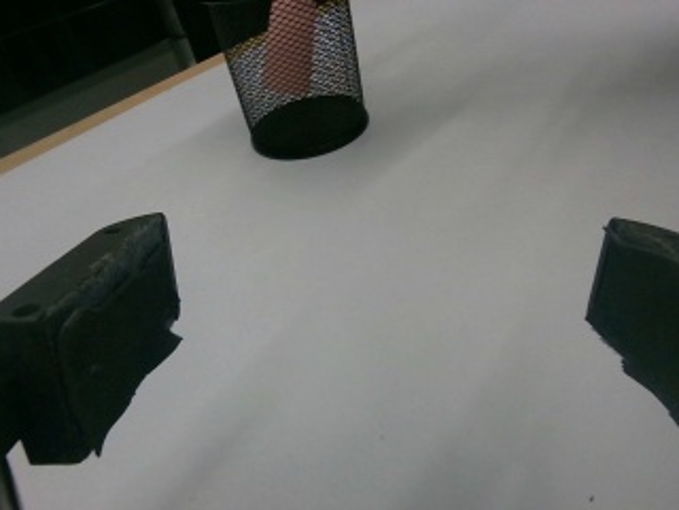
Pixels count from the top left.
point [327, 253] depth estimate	22 cm.
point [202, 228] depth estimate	26 cm.
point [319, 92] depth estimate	28 cm.
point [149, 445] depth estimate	16 cm.
